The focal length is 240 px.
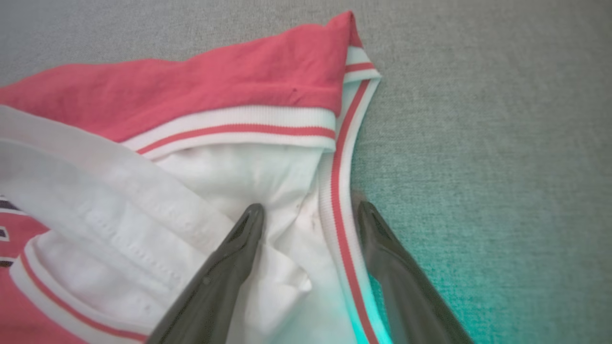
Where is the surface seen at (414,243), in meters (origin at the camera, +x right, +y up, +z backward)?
(0.042, -0.021, -0.091)

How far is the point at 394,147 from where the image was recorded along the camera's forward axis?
103 millimetres

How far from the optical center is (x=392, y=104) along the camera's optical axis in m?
0.109

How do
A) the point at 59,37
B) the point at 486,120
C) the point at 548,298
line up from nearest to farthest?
the point at 548,298 → the point at 486,120 → the point at 59,37

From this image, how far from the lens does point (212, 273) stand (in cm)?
7.1

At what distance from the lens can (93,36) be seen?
0.527 ft

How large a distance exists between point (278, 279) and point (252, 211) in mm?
28

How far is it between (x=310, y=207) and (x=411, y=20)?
0.119 metres

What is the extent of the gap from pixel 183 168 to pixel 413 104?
0.347 feet

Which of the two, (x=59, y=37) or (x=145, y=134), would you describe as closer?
(x=145, y=134)

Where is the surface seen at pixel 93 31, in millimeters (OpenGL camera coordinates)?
(-156, 117, -163)

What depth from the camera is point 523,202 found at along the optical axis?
90mm

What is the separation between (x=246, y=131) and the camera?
0.094m

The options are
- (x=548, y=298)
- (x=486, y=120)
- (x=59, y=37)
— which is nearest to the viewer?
(x=548, y=298)

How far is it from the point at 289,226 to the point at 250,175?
0.026 metres

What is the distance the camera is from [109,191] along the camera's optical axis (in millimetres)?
88

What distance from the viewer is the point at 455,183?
9.5 centimetres

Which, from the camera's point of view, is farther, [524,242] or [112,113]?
[112,113]

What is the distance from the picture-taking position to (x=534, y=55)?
0.362 ft

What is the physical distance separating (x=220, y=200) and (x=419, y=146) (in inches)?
3.50

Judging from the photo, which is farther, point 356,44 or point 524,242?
point 356,44

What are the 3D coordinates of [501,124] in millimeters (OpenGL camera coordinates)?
(86, 29, -100)

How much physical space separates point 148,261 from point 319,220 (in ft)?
0.211
